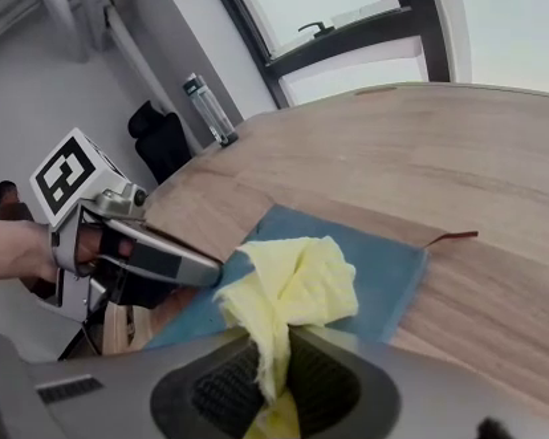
Looking at this photo, what's the depth of the surface at (369,114)? Round it. 13 inches
Is the blue cover at (377,271) farther from the camera than the surface at (318,235), or is it the other way around? The surface at (318,235)
Compute the norm of the vector from the blue cover at (377,271) to the surface at (202,154). Round it. 33 inches
